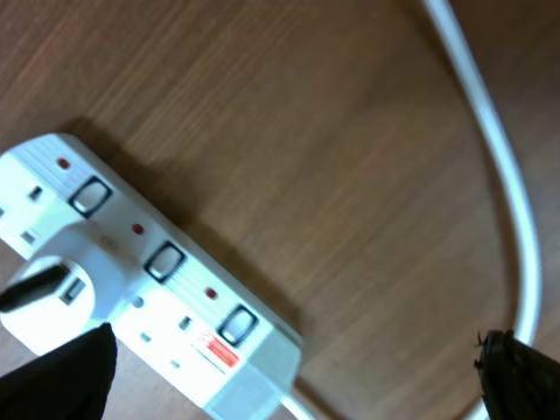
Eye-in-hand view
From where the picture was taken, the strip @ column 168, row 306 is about 21 centimeters away.
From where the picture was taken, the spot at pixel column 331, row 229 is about 22 centimeters away.
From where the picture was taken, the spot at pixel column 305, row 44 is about 21 centimeters away.
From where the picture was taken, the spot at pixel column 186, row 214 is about 23 centimeters away.
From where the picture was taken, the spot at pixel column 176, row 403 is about 25 centimeters away.
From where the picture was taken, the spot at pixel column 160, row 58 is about 22 centimeters away.
